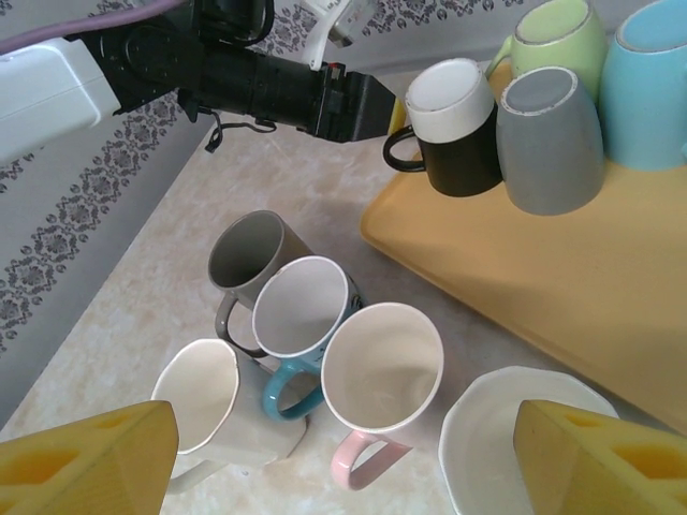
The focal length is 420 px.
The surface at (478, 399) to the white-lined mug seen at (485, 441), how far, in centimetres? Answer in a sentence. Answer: They're about 2.1 centimeters apart.
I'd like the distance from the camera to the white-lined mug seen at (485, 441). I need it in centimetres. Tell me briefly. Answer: Estimated at 21.3 centimeters.
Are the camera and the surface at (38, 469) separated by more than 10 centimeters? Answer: No
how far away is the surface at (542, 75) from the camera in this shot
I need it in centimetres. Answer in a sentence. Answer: It's roughly 31.2 centimeters from the lens.
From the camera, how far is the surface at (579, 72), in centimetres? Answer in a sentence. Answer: That's 33.4 centimeters.
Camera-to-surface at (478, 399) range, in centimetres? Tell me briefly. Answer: Roughly 21.4 centimeters from the viewpoint.
